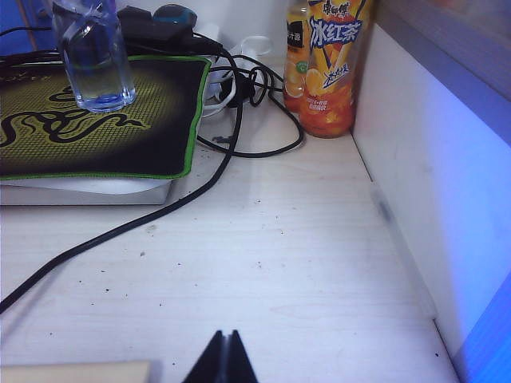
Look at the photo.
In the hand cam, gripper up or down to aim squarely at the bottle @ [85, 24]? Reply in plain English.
As shown by the wrist cam, the gripper reaches the bottle @ [85, 24] in aim by moving up.
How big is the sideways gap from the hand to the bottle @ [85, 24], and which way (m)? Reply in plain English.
Measured sideways from the fingers, the position of the bottle @ [85, 24] is 0.142 m left.
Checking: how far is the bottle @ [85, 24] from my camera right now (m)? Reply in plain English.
The bottle @ [85, 24] is at a depth of 0.305 m.
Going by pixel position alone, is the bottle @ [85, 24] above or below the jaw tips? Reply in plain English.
In the picture, the bottle @ [85, 24] is above the jaw tips.
